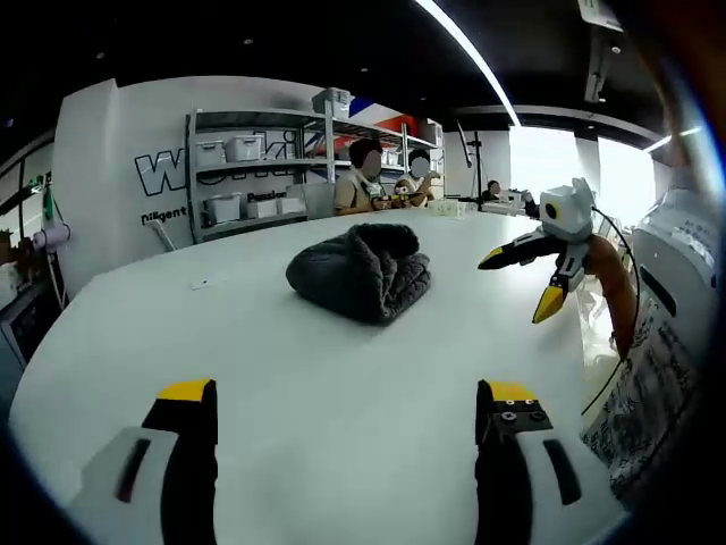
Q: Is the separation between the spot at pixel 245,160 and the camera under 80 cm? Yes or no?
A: No
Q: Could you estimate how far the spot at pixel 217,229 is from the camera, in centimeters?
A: The spot at pixel 217,229 sits about 190.7 cm away.
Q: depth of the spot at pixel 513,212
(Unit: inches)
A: Approximately 103.4 in.
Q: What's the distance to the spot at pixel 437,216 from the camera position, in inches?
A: I'd say 50.2 in.
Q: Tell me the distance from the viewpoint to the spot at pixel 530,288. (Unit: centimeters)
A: Its depth is about 34.1 cm.
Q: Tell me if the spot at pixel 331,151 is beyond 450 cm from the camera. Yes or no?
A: No
